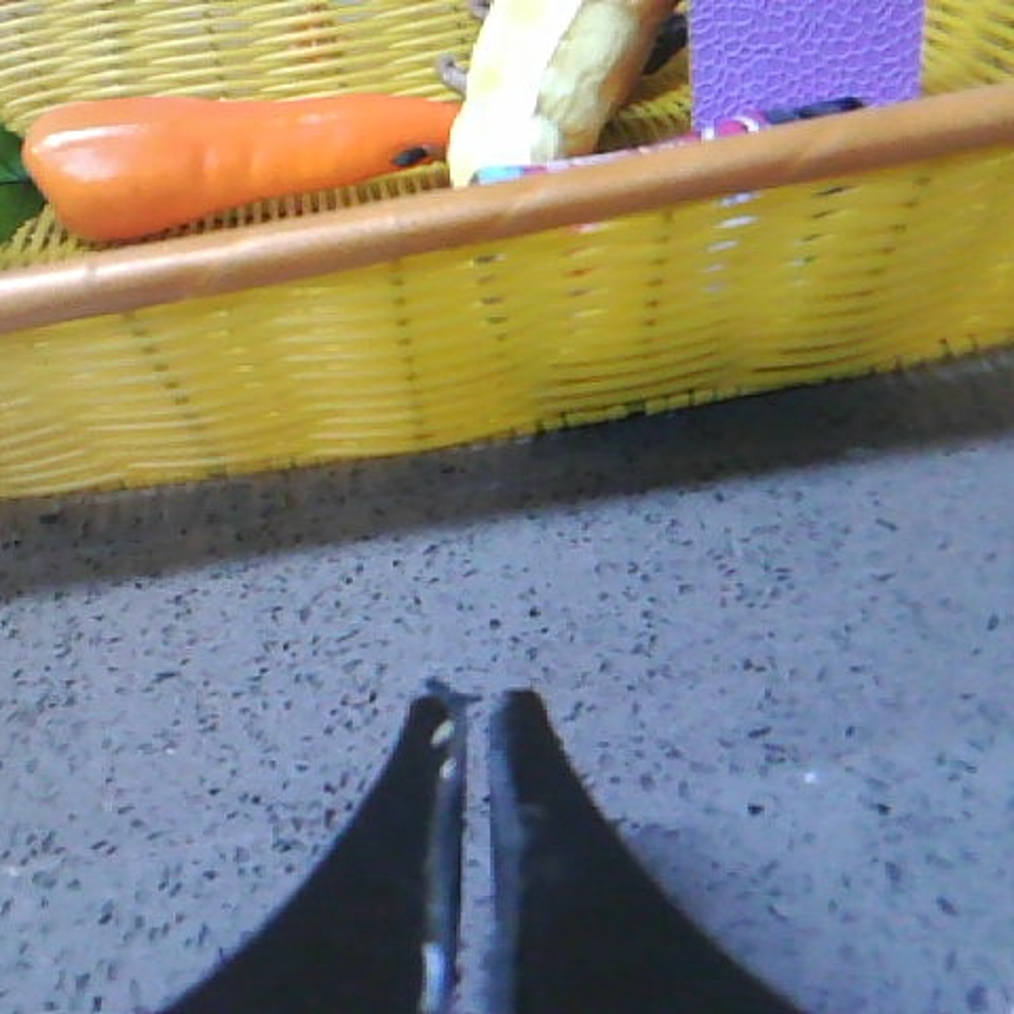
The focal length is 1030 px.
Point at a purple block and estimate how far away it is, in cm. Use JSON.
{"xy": [763, 53], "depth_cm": 28.3}
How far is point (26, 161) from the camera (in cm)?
31.4
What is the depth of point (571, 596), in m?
0.194
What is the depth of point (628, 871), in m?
0.079
